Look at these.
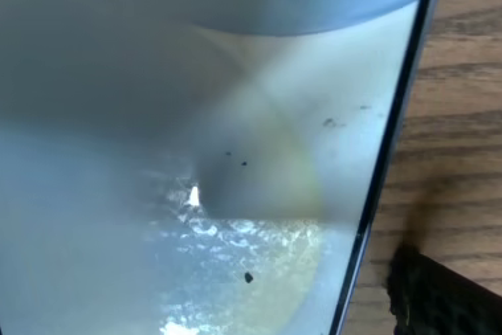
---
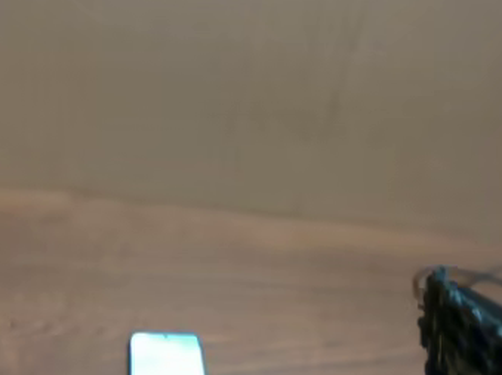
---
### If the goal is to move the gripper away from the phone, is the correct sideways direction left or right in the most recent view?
Right.

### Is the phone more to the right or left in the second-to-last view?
Left.

